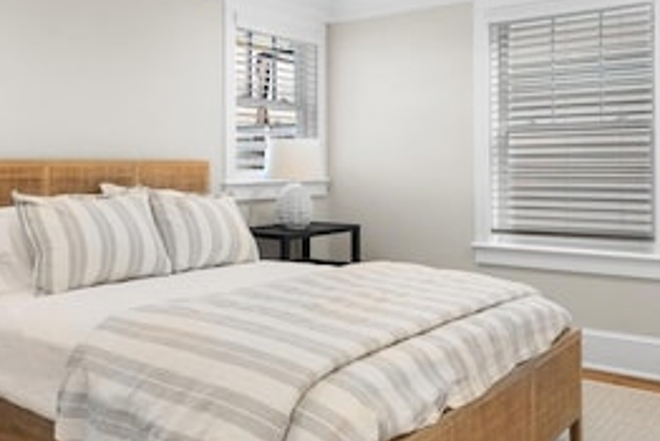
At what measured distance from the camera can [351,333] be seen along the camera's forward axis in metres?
2.23

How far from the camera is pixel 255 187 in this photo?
498cm

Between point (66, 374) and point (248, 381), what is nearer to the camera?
point (248, 381)

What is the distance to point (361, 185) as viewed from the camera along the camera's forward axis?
550cm

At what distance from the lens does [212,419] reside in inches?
77.0

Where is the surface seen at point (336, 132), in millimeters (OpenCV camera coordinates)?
(43, -706, 5624)

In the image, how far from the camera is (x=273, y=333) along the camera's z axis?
7.25 feet

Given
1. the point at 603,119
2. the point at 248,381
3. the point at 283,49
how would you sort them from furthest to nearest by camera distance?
1. the point at 283,49
2. the point at 603,119
3. the point at 248,381

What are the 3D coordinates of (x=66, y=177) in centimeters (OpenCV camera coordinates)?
(-136, -23, 369)

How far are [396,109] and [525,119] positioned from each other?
0.97 m

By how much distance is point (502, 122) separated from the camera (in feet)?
16.0

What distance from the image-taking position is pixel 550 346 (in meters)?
2.99

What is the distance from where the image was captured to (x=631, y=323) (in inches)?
174

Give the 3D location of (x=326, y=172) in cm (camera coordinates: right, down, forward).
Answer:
(-4, -39, 567)

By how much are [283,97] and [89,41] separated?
1767mm

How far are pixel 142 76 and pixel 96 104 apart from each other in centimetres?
37

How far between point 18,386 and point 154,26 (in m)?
2.38

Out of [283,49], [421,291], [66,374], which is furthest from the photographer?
[283,49]

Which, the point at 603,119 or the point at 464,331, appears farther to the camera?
the point at 603,119

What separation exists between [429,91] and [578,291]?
167cm

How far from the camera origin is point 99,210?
333 centimetres

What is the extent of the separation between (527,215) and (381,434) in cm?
318
